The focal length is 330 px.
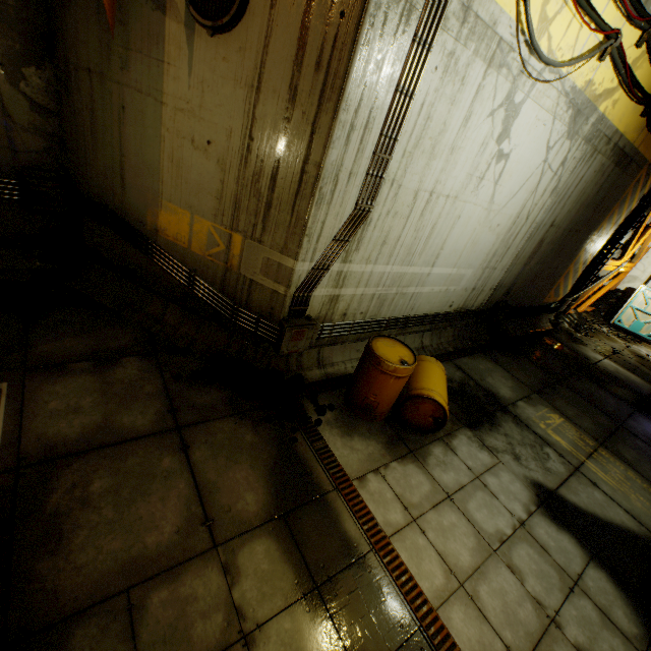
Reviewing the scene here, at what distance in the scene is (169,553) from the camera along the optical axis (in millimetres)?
3047

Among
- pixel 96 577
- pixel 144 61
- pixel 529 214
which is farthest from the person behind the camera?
pixel 529 214

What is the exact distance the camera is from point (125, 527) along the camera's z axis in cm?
311

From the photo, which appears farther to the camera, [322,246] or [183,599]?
[322,246]

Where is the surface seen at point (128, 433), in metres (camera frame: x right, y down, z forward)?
(-2.34, 1.29, 3.88)

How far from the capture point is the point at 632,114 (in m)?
6.75

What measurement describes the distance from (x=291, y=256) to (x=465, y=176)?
314cm

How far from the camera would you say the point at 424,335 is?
25.1 feet

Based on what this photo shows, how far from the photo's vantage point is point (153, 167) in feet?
15.1

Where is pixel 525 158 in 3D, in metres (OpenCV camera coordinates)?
(3.51, -2.94, 5.71)

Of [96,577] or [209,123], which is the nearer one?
[96,577]

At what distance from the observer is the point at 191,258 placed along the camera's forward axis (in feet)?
16.5

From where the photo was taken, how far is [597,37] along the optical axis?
489 cm

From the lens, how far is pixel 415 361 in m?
4.86

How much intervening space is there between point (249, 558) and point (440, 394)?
343cm

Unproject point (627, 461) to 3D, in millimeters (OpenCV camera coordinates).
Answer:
(6023, 2712, 6500)

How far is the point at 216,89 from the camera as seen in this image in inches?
152

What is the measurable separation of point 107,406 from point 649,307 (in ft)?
63.9

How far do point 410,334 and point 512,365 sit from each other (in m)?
3.29

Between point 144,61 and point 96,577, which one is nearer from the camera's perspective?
point 96,577

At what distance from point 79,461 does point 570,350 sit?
1286 cm

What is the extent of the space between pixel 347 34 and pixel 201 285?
3623 mm

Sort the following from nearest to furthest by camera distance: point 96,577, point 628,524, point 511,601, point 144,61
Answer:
point 96,577 < point 511,601 < point 144,61 < point 628,524
